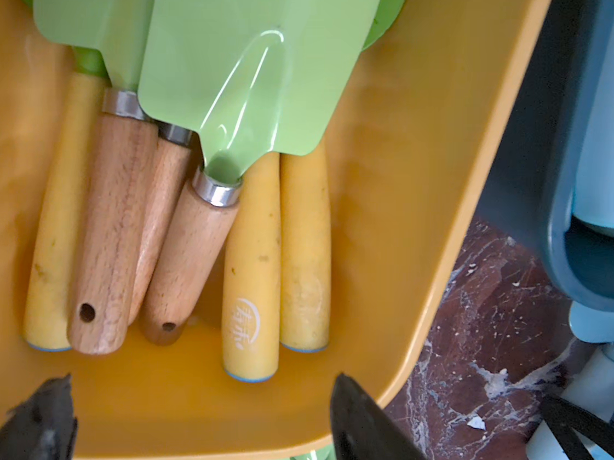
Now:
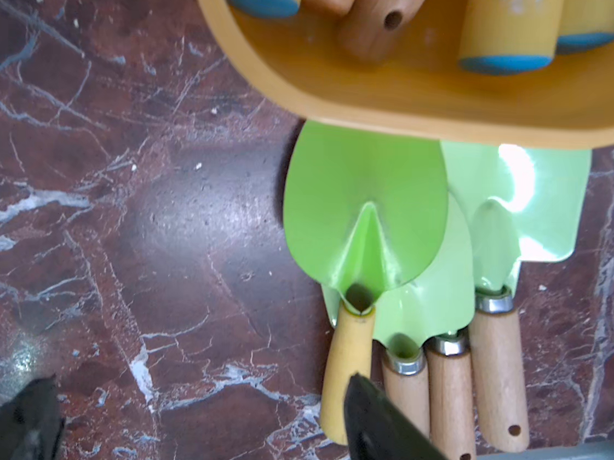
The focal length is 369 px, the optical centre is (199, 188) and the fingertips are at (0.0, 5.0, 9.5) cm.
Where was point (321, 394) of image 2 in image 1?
out of view
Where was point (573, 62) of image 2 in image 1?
[300, 363]
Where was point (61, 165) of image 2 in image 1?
out of view
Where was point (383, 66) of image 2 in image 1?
[175, 343]
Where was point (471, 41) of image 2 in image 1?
[223, 355]
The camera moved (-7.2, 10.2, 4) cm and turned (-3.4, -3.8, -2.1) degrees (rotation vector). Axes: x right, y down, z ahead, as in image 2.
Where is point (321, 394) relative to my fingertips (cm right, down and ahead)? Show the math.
Same point in image 1: out of view, so can't triangulate
Estimated depth ≈ 22.0 cm
Right of the camera ≈ 7.3 cm
Down from the camera ≈ 11.5 cm
From the fingertips = (right, down, depth) - fingertips = (7.3, 11.5, 22.0) - (0.0, 5.0, 9.5) = (7.3, 6.5, 12.5) cm
Would closing now pinch that exact spot? no
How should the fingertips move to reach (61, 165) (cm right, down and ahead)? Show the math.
Same point in image 1: out of view, so can't triangulate
Estimated depth ≈ 17.3 cm
Right of the camera = (x - centre x) · depth / focal length = (61 - 199) · 17.3 / 369 = -6.5 cm
Down from the camera = (y - centre y) · depth / focal length = (165 - 188) · 17.3 / 369 = -1.1 cm
From the fingertips = (right, down, depth) - fingertips = (-6.5, -1.1, 17.3) - (0.0, 5.0, 9.5) = (-6.5, -6.1, 7.8) cm
Would closing now pinch that exact spot? no
